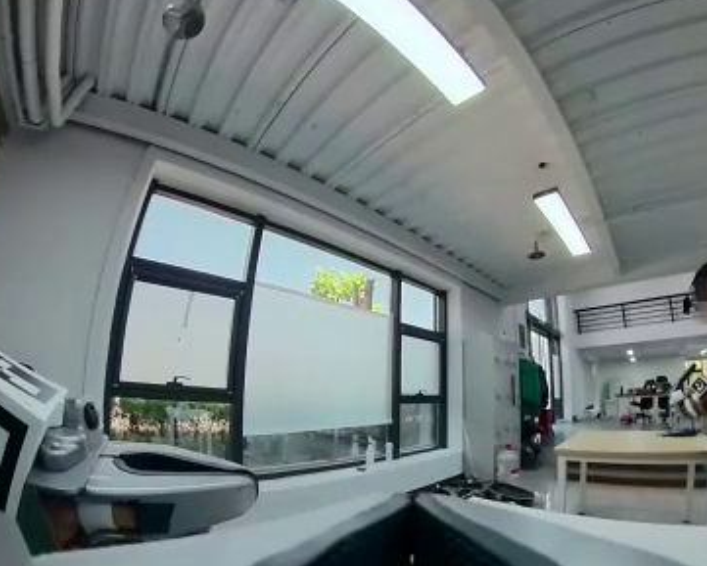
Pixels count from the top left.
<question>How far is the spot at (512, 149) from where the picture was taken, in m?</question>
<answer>~1.934 m</answer>
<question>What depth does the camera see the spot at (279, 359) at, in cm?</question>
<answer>~239.6 cm</answer>
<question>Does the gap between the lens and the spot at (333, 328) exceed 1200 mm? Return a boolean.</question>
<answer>true</answer>
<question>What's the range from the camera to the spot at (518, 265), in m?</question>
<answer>~3.564 m</answer>
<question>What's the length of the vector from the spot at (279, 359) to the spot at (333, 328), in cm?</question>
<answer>~62.7 cm</answer>
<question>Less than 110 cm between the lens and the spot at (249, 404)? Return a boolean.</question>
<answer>false</answer>
